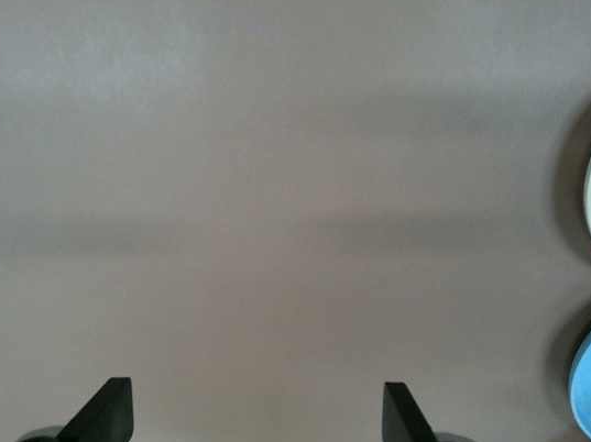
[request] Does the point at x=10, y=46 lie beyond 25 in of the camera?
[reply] Nope.
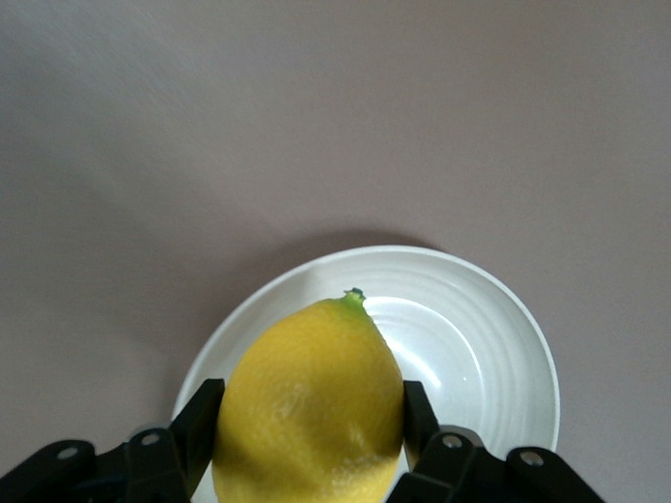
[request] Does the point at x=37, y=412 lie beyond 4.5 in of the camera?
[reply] Yep.
